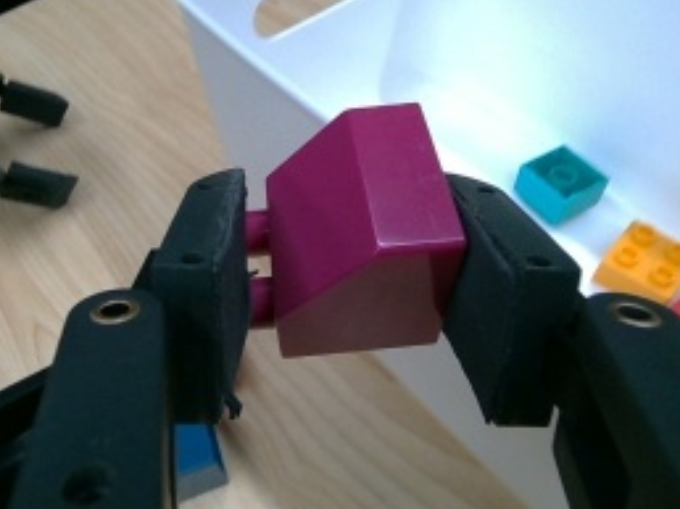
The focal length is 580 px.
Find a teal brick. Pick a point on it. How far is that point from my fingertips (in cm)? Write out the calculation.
Where the fingertips would meet: pixel (339, 233), depth ~ 11.2 cm
Teal brick: pixel (560, 183), depth ~ 29.2 cm
Forward = object depth - fingertip depth = 29.2 - 11.2 = 18.0 cm
Right of the fingertips ~ 12.7 cm
Down from the fingertips ~ -1.5 cm
Straight-line distance = sqrt(forward**2 + right**2 + down**2) = sqrt(18.0**2 + 12.7**2 + (-1.5)**2) = 22.1 cm
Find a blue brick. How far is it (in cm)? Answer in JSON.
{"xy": [196, 460], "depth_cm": 21.8}
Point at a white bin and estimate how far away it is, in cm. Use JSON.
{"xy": [291, 54], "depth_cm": 30.4}
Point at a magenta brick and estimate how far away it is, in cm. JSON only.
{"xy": [367, 230], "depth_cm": 8.5}
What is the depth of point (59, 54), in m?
0.463
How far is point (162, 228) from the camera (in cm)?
33.5
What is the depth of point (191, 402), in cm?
8.0
